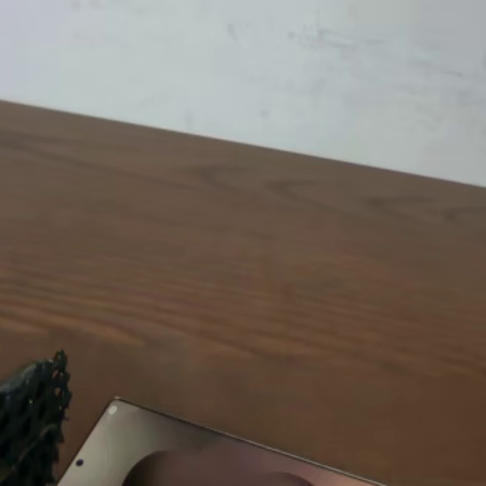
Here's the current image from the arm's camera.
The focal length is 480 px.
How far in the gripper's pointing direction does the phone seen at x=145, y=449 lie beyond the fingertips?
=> 4 inches
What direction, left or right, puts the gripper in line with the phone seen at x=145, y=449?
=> Left
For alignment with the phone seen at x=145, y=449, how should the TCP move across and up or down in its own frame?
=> Left 3 inches, down 5 inches
